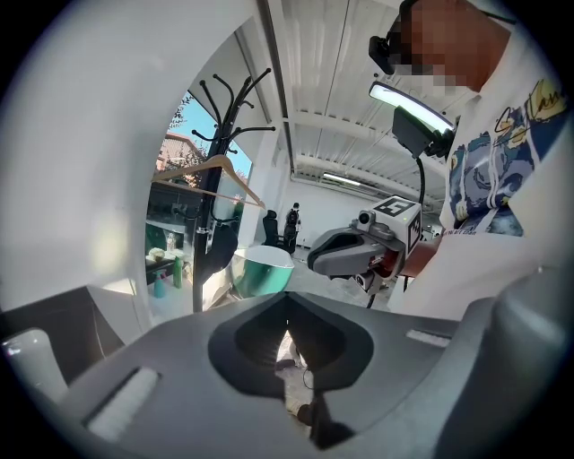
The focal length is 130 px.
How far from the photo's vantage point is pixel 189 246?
1.173 metres

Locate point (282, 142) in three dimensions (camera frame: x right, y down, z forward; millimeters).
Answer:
(-73, -1685, 2393)

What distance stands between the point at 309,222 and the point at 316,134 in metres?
2.631

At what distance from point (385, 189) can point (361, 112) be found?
2.863 meters

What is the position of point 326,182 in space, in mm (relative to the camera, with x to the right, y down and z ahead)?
(1236, -1430, 4042)

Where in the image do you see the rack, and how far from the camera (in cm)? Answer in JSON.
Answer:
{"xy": [225, 134], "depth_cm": 46.0}

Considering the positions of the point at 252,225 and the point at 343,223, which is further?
the point at 343,223

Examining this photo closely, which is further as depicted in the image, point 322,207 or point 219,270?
point 322,207

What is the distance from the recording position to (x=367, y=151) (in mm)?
2256

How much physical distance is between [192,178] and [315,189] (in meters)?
3.724

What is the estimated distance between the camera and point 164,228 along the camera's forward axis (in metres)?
0.852

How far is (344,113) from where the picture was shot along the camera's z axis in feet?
5.135

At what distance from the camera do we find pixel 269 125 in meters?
1.791

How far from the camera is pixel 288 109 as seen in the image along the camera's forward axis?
1.590 m

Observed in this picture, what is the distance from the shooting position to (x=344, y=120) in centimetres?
171.9

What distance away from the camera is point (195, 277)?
1.675 ft

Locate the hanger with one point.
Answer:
(210, 175)

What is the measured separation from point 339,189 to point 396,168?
5.792 feet
